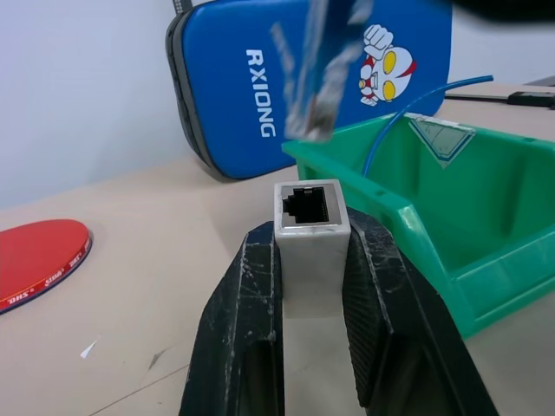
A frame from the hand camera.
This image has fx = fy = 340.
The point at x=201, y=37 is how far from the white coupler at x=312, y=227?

305 mm

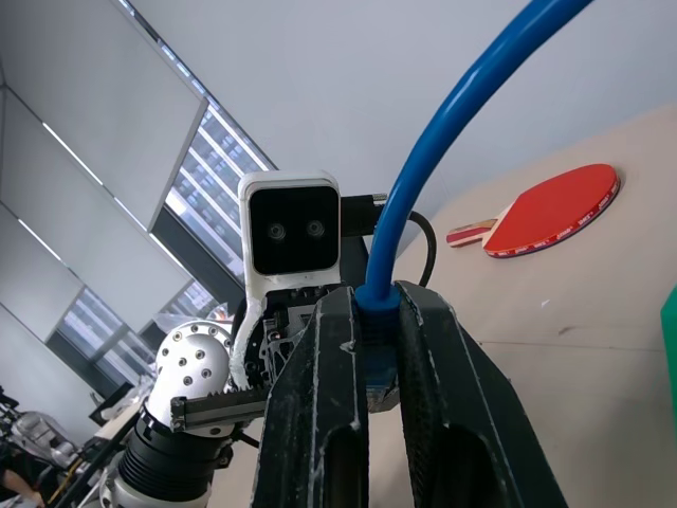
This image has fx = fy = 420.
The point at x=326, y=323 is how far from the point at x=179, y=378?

210 mm

